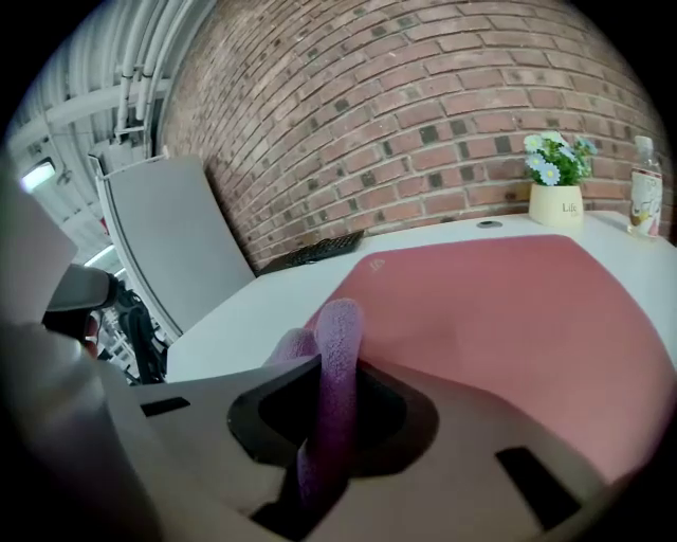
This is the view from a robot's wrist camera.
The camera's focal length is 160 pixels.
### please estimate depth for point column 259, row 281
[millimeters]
approx. 543 millimeters

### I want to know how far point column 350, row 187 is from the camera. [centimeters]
approx. 45.4 centimeters

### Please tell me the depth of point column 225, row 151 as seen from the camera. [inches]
approx. 22.8 inches

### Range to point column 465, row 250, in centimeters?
approx. 21.6 centimeters

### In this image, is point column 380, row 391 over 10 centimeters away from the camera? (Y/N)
N

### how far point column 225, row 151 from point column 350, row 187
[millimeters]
approx. 702 millimeters

